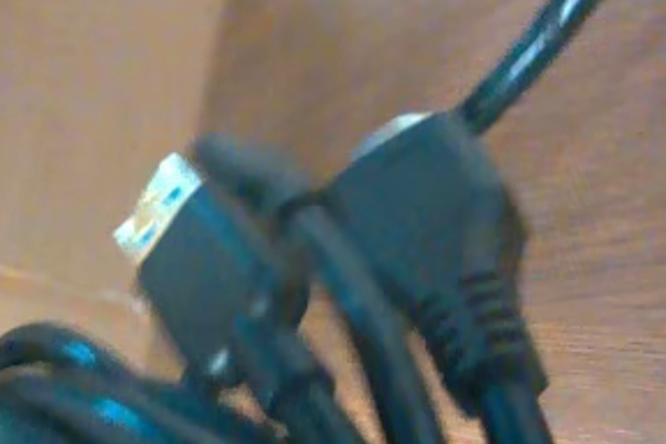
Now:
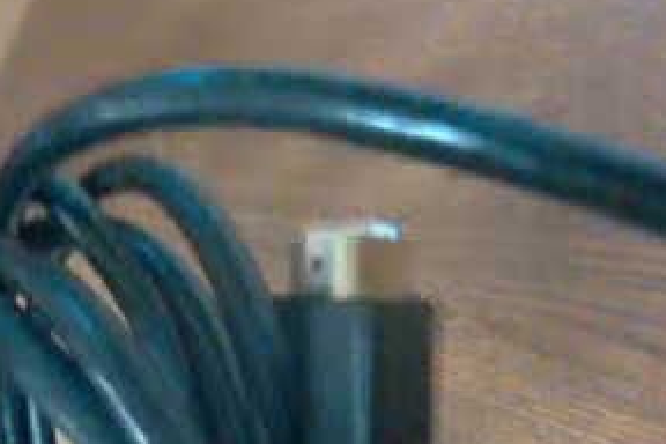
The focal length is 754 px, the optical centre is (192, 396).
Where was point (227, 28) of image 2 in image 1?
[425, 65]
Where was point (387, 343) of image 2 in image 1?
moved
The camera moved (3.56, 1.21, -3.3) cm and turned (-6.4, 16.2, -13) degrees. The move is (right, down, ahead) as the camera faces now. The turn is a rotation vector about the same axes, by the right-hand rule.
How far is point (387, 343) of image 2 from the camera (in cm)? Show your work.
Same point in image 1: it moved, so can't triangulate
Estimated depth ~ 8.7 cm
